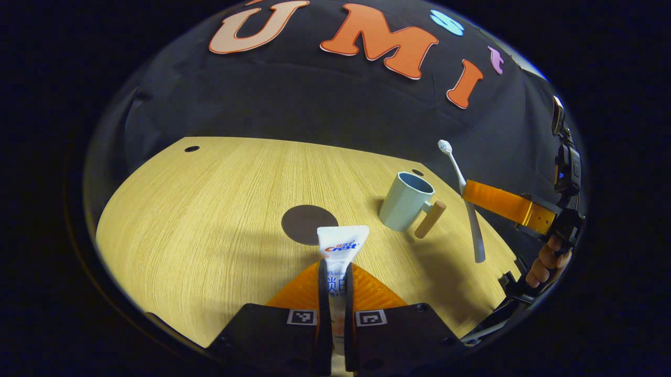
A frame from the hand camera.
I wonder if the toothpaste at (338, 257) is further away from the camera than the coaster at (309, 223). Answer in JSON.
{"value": false}
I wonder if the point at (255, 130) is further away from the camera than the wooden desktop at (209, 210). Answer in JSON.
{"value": true}
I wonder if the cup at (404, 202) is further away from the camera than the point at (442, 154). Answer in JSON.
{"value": false}
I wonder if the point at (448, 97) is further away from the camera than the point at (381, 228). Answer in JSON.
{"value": true}
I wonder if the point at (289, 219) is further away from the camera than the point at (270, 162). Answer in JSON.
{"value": false}
